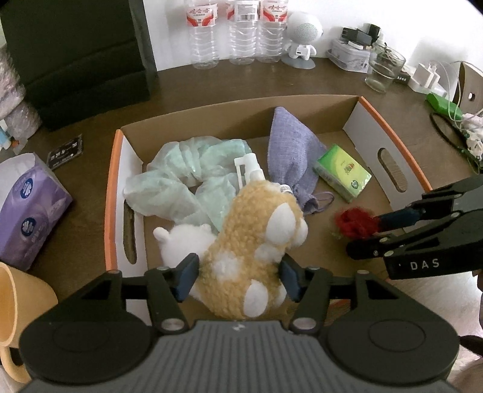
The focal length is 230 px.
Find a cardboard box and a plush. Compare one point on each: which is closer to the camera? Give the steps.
Cardboard box: pixel (347, 121), depth ≈ 31.3 cm
Plush: pixel (238, 284), depth ≈ 13.1 cm
Depths: 13.1 < 31.3
Answer: plush
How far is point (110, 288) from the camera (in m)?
0.08
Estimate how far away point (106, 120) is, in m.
0.35
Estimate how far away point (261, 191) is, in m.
0.14
